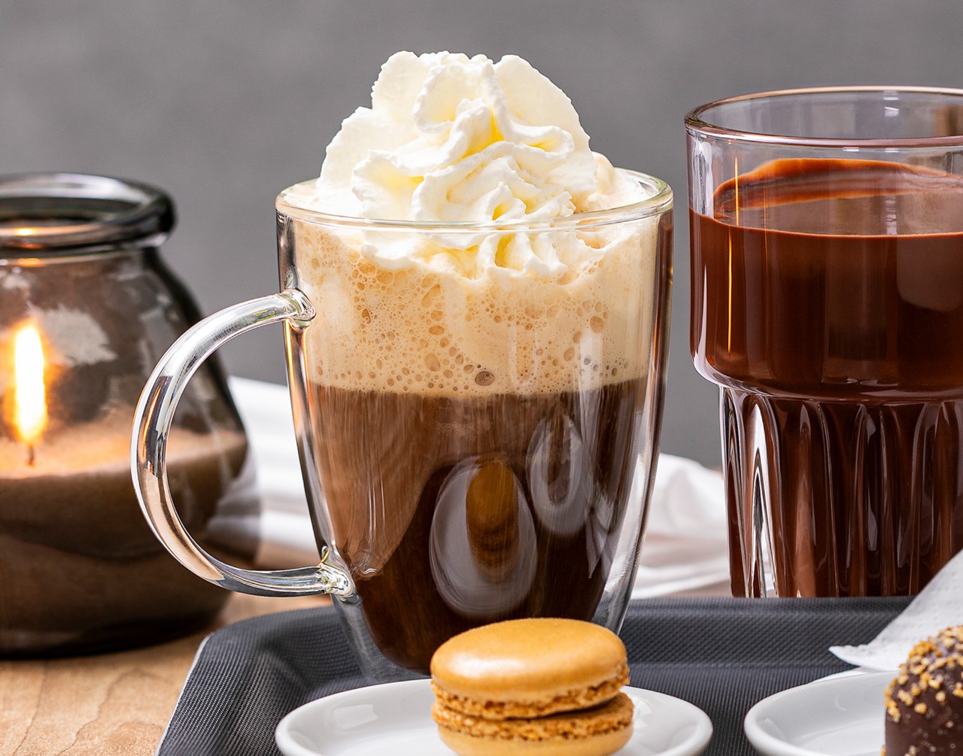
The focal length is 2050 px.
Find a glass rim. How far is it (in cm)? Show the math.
Location: (511, 226)
Opposite edges: (283, 215), (670, 209)
Size in pixels = sqrt((670 - 283)^2 + (215 - 209)^2) = 387 px
Real size: about 8.3 cm
Distance from the camera = focal length * real size / size in pixels = 2050 * 8.3 / 387 = 44.0 cm
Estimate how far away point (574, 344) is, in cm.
44.3
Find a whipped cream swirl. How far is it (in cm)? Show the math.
Location: (468, 165)
Opposite edges: (329, 147), (639, 188)
Size in pixels = sqrt((639 - 329)^2 + (188 - 147)^2) = 313 px
Real size: about 6.8 cm
Distance from the camera = focal length * real size / size in pixels = 2050 * 6.8 / 313 = 44.5 cm
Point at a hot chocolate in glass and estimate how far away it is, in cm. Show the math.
Location: (457, 361)
Opposite edges: (423, 669), (490, 62)
Size in pixels = sqrt((490 - 423)^2 + (669 - 62)^2) = 611 px
Real size: about 13.4 cm
Distance from the camera = focal length * real size / size in pixels = 2050 * 13.4 / 611 = 45.0 cm
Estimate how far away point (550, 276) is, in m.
0.435
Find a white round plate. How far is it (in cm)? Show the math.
Location: (822, 718)
Opposite edges: (745, 733), (884, 708)
Size in pixels = sqrt((884 - 745)^2 + (733 - 708)^2) = 141 px
Real size: about 2.9 cm
Distance from the camera = focal length * real size / size in pixels = 2050 * 2.9 / 141 = 42.2 cm
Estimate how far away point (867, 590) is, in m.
0.501
